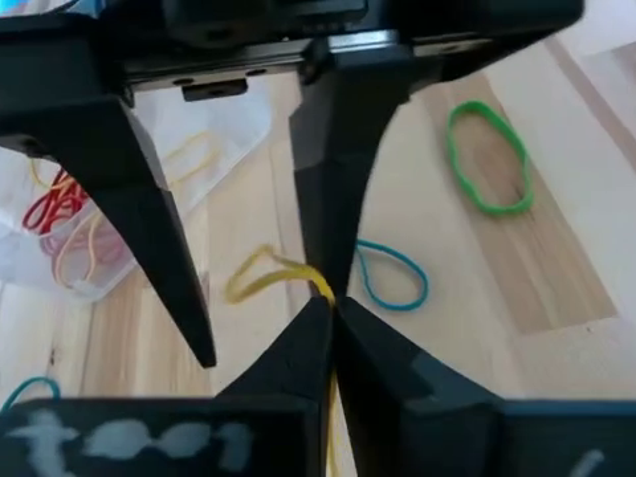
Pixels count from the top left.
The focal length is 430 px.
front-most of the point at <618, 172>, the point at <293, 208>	point at <618, 172>
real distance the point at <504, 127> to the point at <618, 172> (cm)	5.6
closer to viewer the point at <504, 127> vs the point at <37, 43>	point at <37, 43>
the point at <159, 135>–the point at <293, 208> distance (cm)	13.8
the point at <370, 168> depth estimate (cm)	11.6
